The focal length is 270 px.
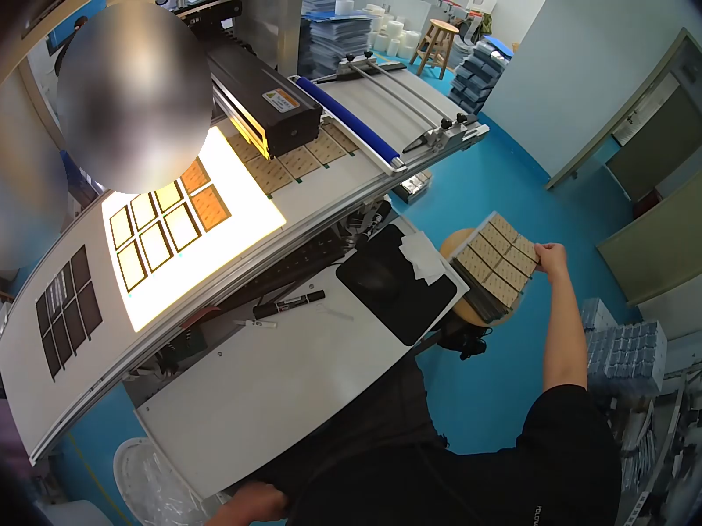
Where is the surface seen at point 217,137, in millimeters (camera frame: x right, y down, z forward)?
(-270, -246, 447)

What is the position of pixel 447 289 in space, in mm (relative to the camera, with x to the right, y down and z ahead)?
(210, 58, 566)

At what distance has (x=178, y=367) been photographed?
0.449 metres

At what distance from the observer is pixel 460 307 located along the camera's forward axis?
2.037 ft

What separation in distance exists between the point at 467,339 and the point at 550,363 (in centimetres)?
50.1

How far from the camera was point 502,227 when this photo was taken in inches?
25.62

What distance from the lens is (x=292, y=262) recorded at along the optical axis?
1.711 ft

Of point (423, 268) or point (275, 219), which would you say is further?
point (423, 268)

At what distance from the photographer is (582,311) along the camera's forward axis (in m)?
1.402

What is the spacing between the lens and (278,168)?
430 mm

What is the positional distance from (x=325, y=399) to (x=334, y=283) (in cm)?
23.5

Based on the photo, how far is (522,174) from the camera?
6.089 feet

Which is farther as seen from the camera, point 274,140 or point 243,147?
point 243,147

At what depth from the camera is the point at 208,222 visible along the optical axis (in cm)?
37.6

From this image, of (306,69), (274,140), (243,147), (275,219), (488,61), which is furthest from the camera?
(488,61)

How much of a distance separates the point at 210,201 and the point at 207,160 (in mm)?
100

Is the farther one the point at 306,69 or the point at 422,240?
the point at 306,69

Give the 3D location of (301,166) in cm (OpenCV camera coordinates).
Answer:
(-8.7, -16.5, 43.8)

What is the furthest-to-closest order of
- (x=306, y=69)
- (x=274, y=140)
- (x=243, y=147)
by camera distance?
(x=306, y=69), (x=243, y=147), (x=274, y=140)

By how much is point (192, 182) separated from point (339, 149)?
273 millimetres

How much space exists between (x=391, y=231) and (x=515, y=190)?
76.85 inches

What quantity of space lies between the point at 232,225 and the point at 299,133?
0.168 m

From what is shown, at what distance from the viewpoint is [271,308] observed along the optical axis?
1.591ft
